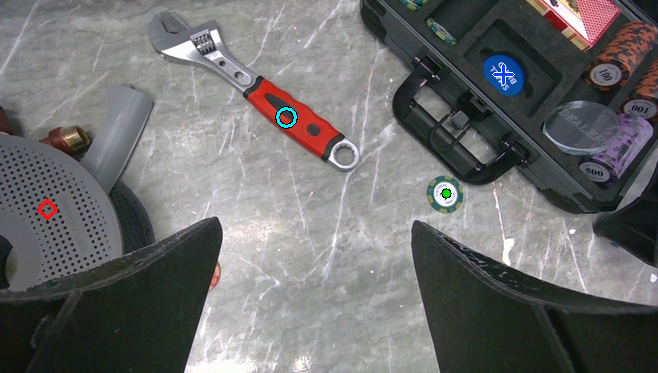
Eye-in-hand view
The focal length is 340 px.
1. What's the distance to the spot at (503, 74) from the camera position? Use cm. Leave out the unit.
35.1
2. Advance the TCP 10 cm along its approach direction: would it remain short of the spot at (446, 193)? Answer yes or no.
Yes.
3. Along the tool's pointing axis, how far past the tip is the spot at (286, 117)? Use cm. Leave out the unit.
18.7
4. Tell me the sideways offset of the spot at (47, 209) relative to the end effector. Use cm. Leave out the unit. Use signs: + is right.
-20.5
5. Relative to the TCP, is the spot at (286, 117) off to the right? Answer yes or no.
No.
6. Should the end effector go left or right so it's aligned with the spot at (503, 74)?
right
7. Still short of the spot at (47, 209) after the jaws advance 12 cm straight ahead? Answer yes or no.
No.
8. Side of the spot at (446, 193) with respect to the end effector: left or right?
right
